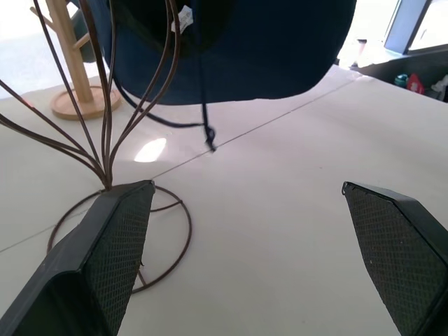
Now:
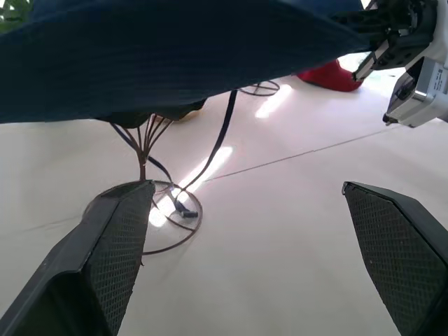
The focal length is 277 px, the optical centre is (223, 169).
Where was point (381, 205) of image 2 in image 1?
on the gripper
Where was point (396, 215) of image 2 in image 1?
on the gripper
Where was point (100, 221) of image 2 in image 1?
on the gripper
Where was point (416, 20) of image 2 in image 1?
out of view
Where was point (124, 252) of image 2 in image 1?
on the gripper
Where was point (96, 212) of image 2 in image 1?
on the gripper
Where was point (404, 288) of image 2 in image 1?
on the gripper
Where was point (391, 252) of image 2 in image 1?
on the gripper
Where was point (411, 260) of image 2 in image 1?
on the gripper
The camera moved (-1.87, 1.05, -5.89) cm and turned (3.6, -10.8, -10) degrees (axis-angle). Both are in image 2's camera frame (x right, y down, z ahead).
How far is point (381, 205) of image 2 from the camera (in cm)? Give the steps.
Same point in image 1: it moves with the camera, so can't triangulate
Depth ≈ 7.9 cm
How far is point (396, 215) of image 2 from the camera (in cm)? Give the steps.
Same point in image 1: it moves with the camera, so can't triangulate
Depth ≈ 7.3 cm
